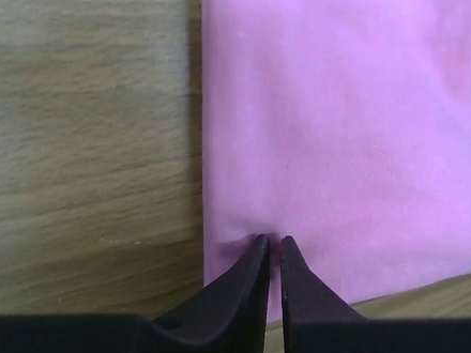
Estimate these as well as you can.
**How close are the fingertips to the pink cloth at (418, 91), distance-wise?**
0.082m

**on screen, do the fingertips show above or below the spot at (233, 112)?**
below

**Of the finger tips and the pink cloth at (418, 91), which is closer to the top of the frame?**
the pink cloth at (418, 91)

